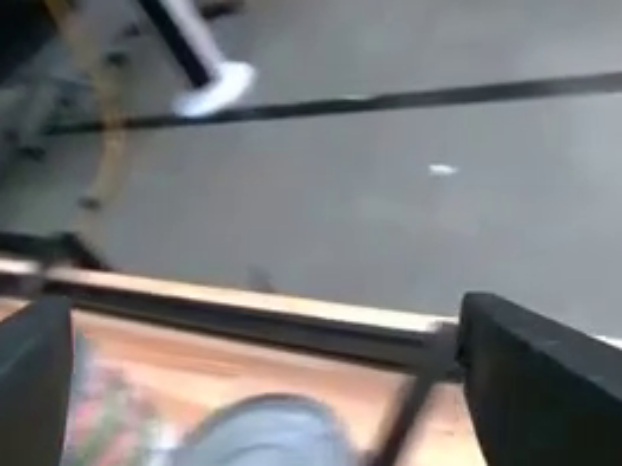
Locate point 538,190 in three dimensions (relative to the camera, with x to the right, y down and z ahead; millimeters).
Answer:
(487, -96, 1763)

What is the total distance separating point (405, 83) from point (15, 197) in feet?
4.99

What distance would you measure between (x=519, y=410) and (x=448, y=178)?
1.84m

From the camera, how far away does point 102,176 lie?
262.7 centimetres

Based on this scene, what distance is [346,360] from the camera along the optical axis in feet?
1.65

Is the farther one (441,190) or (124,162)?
(124,162)

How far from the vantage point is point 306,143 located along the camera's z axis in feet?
7.49

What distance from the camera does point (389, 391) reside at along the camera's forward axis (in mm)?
475

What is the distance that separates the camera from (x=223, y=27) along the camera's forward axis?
10.389 feet

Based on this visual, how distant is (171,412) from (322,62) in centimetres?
215.9

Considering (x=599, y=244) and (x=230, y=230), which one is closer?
(x=599, y=244)

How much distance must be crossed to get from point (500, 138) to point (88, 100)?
1.82 m

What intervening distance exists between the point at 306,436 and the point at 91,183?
2.43 meters

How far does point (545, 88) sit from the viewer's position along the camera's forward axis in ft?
6.47

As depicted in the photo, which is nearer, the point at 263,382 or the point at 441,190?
the point at 263,382

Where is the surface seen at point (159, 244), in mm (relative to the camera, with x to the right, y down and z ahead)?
(-454, 34, 2257)

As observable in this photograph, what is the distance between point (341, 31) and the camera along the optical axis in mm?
2679

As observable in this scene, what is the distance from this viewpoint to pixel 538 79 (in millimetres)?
2022

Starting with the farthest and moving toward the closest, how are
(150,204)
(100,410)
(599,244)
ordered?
(150,204)
(599,244)
(100,410)

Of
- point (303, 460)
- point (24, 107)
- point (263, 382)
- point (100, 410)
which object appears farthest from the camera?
point (24, 107)

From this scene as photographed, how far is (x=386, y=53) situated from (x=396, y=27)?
0.452 feet

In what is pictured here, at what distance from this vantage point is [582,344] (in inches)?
3.64

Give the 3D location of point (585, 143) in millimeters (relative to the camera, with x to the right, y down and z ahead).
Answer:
(600, -203, 1797)
